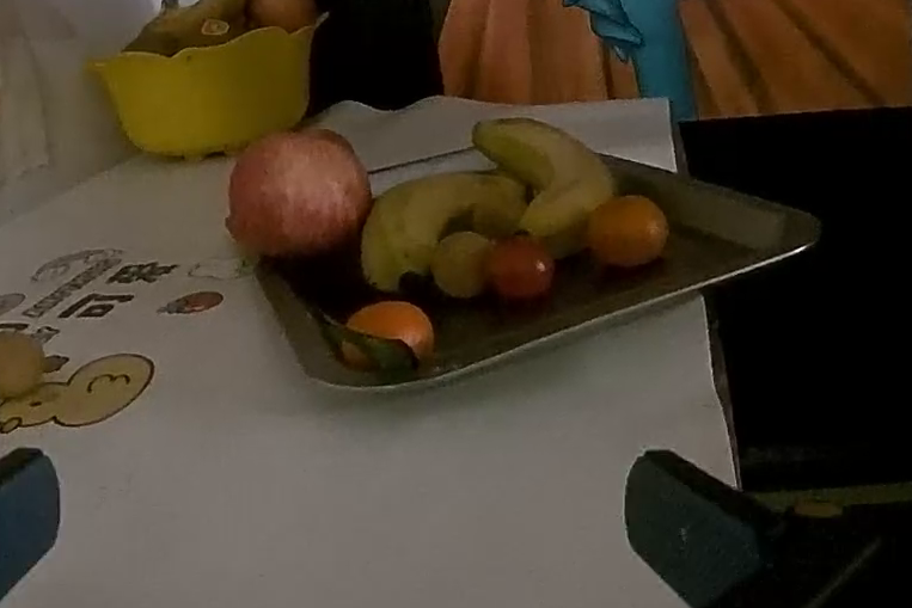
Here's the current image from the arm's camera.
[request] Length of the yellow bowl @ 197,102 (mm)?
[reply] About 166 mm.
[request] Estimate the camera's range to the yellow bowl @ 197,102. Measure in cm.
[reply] About 71.5 cm.
